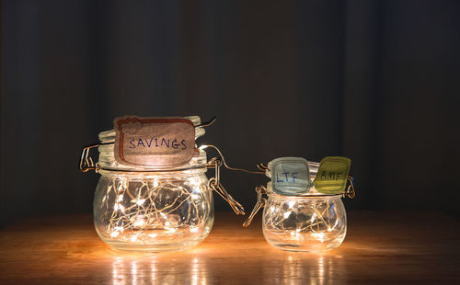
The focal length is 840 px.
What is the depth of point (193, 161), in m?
0.753
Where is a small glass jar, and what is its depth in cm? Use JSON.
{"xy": [152, 201], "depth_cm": 73.8}
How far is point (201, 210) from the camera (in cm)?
75.2
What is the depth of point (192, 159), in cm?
75.3
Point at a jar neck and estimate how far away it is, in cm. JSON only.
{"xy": [156, 173], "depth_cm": 73.4}
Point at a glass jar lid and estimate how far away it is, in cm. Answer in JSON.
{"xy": [116, 166], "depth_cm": 74.1}
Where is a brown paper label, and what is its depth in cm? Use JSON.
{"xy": [154, 141], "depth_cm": 72.8}
